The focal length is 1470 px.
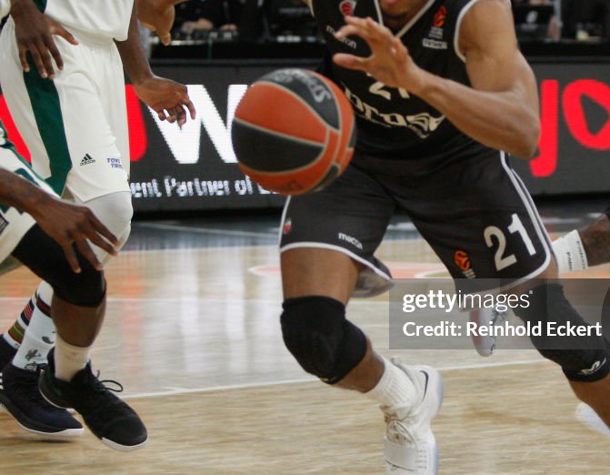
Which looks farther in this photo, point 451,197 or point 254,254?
point 254,254

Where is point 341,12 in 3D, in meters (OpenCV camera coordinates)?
(0.11, -0.68, 4.43)

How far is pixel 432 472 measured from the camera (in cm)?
447

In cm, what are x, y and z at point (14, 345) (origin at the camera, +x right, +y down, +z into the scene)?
(-115, 43, 584)

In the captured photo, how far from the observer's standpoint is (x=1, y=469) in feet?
16.0

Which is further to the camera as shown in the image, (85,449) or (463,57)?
(85,449)

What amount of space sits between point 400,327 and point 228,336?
0.91 metres

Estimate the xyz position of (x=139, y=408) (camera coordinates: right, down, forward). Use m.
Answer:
(-0.64, 0.66, 5.74)

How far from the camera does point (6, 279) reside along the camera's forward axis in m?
8.96

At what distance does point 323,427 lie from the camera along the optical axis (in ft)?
17.9

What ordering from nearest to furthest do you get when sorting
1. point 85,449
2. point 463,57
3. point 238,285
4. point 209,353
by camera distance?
point 463,57 → point 85,449 → point 209,353 → point 238,285

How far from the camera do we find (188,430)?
17.6ft

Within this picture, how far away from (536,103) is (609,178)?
9.32m

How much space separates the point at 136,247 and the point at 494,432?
5.28m

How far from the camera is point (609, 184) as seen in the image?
43.3ft

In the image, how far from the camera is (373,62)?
3722mm

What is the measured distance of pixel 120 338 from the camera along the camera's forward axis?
23.3 ft

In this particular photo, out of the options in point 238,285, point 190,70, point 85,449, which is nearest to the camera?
point 85,449

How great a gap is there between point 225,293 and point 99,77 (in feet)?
9.53

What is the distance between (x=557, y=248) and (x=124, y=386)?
2177 mm

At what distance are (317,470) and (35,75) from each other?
1857mm

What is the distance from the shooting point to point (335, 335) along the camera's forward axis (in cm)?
430

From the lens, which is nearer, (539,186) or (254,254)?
(254,254)
